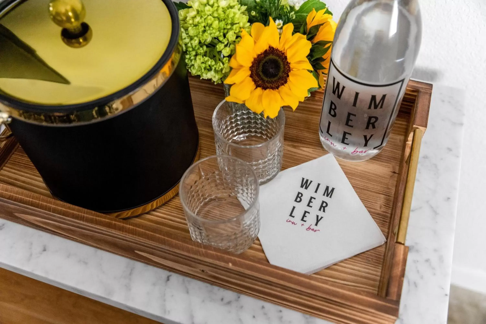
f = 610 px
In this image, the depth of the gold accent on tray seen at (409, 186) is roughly 63 cm.
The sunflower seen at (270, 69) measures 10 cm across.
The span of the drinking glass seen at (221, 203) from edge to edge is 8 cm.
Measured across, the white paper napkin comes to 13 cm.
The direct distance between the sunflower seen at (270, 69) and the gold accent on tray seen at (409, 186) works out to 19 cm.
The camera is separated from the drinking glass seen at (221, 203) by 69 cm.
